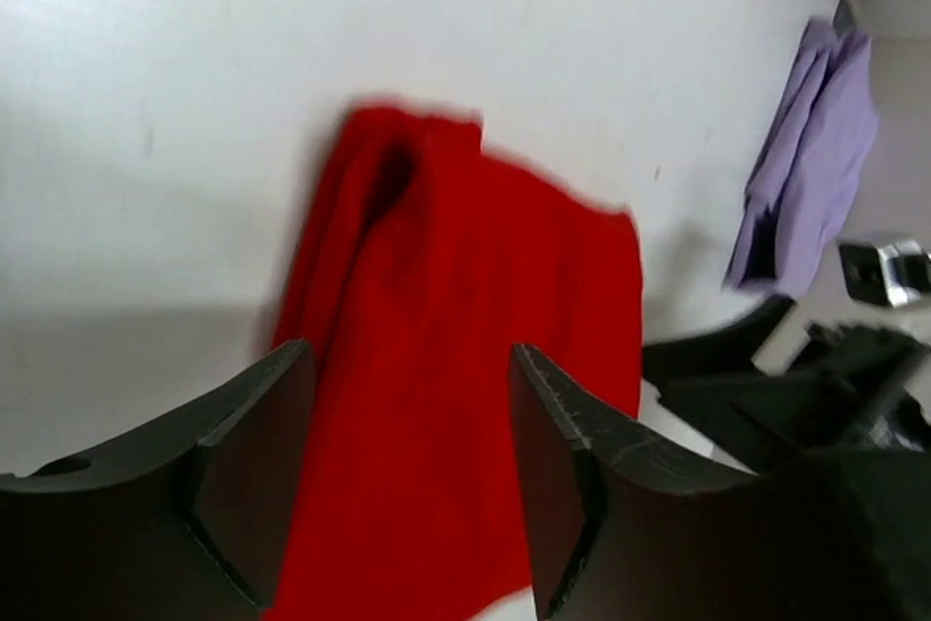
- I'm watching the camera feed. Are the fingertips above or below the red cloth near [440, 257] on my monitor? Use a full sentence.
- In the image, the fingertips are below the red cloth near [440, 257].
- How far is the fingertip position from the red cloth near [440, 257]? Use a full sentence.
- The red cloth lies roughly 59 mm from the fingertips.
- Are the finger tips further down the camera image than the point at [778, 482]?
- No.
